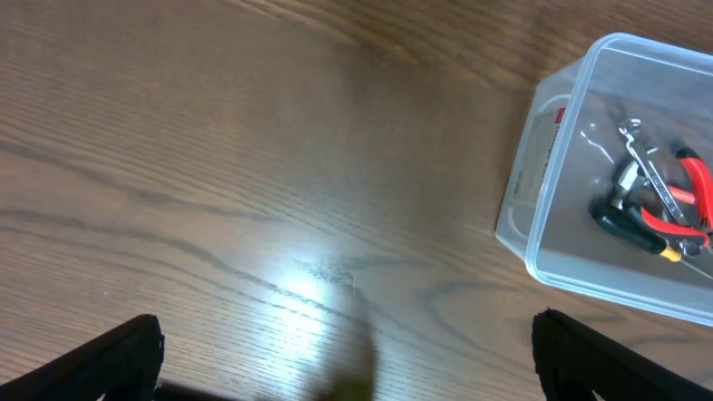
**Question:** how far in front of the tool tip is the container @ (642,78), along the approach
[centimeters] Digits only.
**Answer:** 24.0

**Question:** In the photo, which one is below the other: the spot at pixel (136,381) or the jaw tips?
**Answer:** the spot at pixel (136,381)

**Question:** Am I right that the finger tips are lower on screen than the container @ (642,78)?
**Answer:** yes

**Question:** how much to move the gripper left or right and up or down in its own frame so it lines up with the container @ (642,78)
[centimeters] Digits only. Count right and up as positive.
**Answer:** [+23.4, +3.3]

